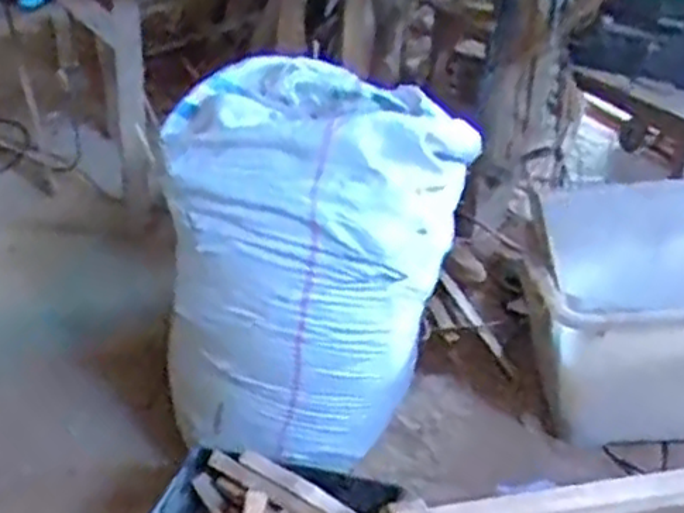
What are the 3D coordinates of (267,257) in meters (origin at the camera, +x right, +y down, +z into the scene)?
(-0.117, 0.001, 1.364)

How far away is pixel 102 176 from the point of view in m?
2.468

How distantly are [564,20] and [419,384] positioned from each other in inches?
31.50

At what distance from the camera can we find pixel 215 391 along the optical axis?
149.5cm

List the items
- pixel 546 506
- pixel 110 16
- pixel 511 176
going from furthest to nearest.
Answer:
pixel 511 176, pixel 110 16, pixel 546 506

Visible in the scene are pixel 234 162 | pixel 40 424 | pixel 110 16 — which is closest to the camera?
pixel 234 162

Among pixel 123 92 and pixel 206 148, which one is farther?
pixel 123 92

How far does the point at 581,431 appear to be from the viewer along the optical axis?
6.163ft

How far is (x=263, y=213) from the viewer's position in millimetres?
1348

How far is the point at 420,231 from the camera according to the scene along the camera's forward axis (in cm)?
143.8

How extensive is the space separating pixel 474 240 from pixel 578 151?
62.8 centimetres

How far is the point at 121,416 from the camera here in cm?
165.8

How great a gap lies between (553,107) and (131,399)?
54.44 inches

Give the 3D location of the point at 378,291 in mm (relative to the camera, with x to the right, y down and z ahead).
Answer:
(59, 56, 1411)

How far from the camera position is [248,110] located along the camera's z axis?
1396mm

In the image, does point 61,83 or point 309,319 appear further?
point 61,83

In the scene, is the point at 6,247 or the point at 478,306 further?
the point at 478,306

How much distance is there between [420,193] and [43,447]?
0.909 m

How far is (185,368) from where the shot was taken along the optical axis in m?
1.540

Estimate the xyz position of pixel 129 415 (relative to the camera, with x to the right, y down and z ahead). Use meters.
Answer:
(-0.403, 0.300, 1.652)

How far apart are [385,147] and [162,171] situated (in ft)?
1.148

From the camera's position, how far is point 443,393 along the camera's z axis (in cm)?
180.2

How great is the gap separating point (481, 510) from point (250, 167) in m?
0.605
